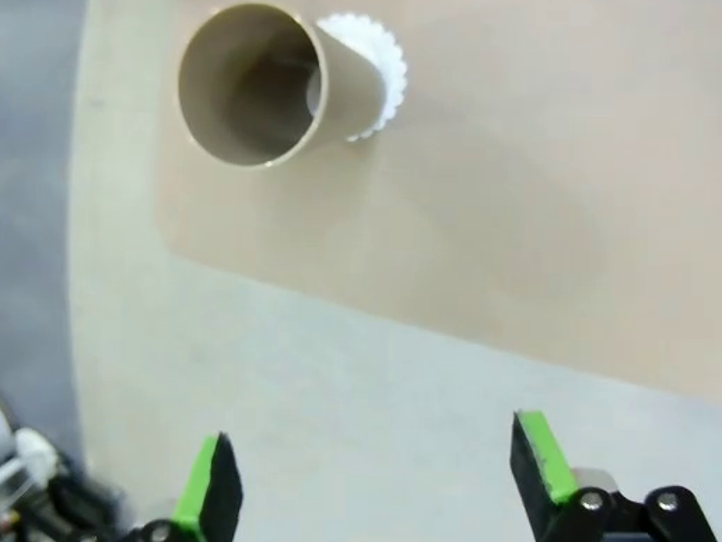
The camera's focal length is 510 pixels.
The point at (673, 374) — depth, in metres? Just the number. 0.36
need distance the point at (56, 342) to the point at (407, 256)
Answer in metres. Just the number. 1.88
Now find how far the point at (300, 441) is from the point at (458, 446). Answer in metres. Just the number. 0.42
